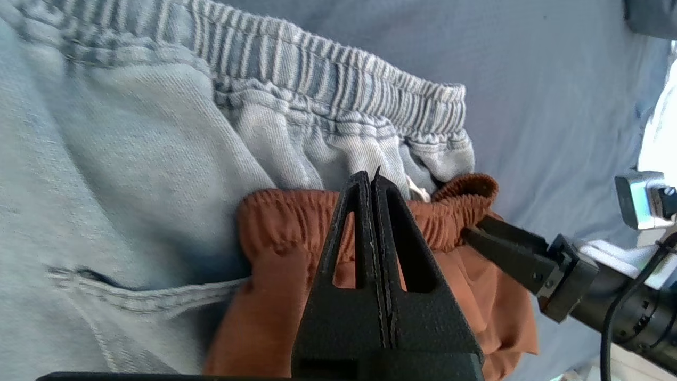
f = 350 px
Estimate the distance from the camera to the pale blue shorts near (x=131, y=138). Answer in a sentence. Answer: The estimated depth of the pale blue shorts near (x=131, y=138) from the camera is 4.9 inches.
In this image, which is closer: the point at (x=170, y=73) or the point at (x=575, y=223)? Answer in a sentence. Answer: Between the point at (x=575, y=223) and the point at (x=170, y=73), the nearer to the camera turns out to be the point at (x=170, y=73).
Estimate how far from the lens the point at (x=329, y=57) is. Answer in a sentence. Answer: In this image, the depth of the point at (x=329, y=57) is roughly 6.7 inches.
